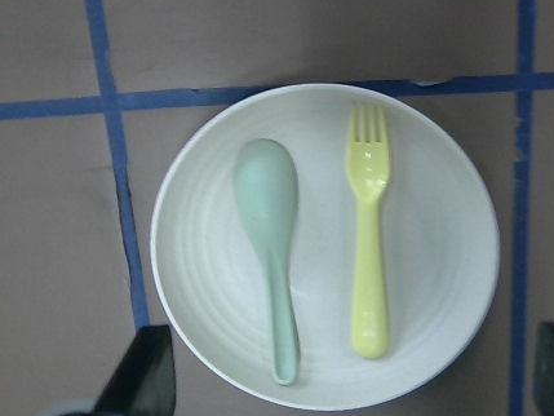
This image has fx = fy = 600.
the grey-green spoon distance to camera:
34.9 centimetres
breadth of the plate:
20.6 centimetres
